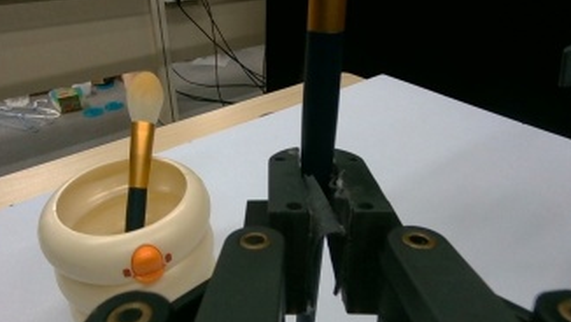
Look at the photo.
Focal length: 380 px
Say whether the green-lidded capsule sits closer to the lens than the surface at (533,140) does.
Green-lidded capsule not visible.

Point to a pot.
(125,240)

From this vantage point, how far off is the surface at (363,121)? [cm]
53.9

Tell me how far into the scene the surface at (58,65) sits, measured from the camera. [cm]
143.5

